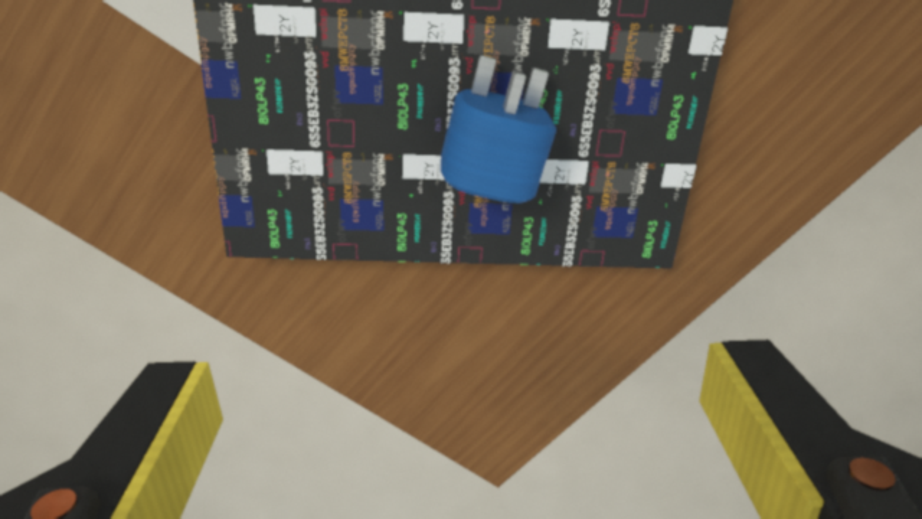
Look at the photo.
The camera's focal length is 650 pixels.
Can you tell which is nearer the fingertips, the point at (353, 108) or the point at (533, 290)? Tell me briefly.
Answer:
the point at (353, 108)
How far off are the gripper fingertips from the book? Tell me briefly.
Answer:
Roughly 19.6 cm.
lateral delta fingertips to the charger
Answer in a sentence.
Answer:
My estimate is 1.7 cm to the right.
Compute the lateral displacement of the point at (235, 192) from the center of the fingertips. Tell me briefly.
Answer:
Maybe 9.8 cm to the left.
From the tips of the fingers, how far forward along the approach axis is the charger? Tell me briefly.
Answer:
Approximately 15.2 cm.
